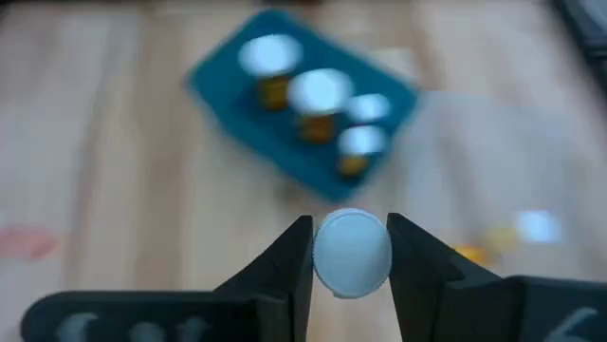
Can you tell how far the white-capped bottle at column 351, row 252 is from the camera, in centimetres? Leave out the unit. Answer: 9.6
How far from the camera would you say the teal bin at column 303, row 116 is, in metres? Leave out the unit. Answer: 0.292
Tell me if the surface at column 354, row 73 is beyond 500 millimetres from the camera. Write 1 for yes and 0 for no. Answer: 0
